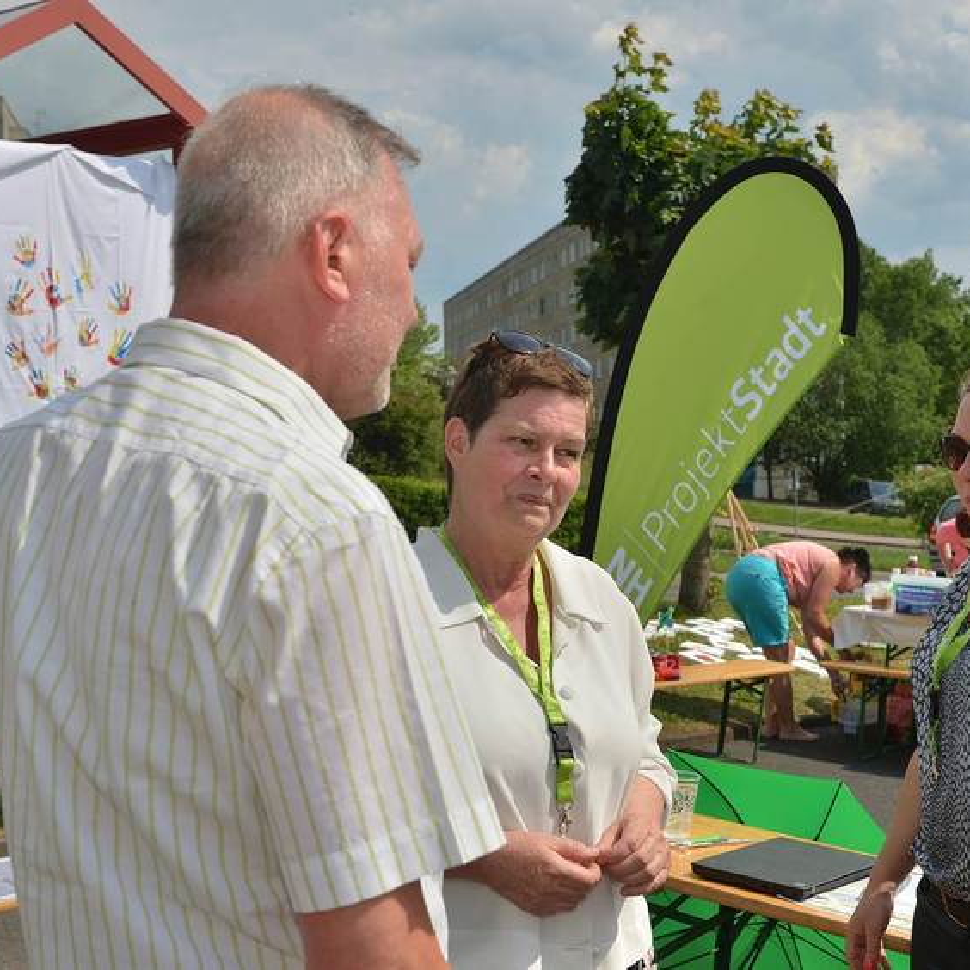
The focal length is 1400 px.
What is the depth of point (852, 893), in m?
3.316
